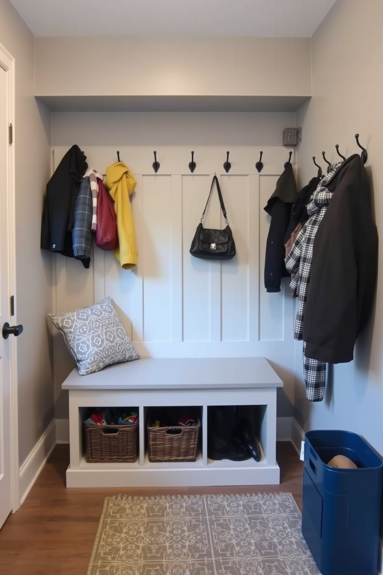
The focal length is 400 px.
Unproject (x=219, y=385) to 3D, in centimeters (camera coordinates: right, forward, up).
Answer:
(15, 223, -54)

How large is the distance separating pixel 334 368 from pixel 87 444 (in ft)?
4.64

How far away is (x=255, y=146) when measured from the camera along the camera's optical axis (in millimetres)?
2643

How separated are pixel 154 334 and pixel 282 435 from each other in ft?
3.70

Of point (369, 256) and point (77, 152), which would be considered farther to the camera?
point (77, 152)

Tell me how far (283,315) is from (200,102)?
145cm

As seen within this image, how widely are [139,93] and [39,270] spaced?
1.19 m

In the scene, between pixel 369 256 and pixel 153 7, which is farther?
pixel 153 7

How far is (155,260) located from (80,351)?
0.76 metres

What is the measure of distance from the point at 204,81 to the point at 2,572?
8.50 ft

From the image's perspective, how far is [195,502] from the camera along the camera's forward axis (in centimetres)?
209

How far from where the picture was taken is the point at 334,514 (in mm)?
1550

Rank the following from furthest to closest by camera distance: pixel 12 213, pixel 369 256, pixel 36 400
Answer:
1. pixel 36 400
2. pixel 12 213
3. pixel 369 256

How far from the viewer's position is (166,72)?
234 centimetres

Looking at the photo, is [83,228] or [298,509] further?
[83,228]

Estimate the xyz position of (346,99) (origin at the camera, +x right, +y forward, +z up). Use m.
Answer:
(0.73, 1.92, 0.89)

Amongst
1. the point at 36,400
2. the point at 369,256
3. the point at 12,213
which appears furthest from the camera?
the point at 36,400

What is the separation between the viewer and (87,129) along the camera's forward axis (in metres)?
2.62

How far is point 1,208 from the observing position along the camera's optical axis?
6.15ft

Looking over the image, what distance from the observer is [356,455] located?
1776mm

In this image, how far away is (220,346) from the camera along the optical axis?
2.70 metres

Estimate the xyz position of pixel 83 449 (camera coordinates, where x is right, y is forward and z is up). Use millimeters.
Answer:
(-634, 2375, -950)

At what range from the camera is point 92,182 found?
2.48 m
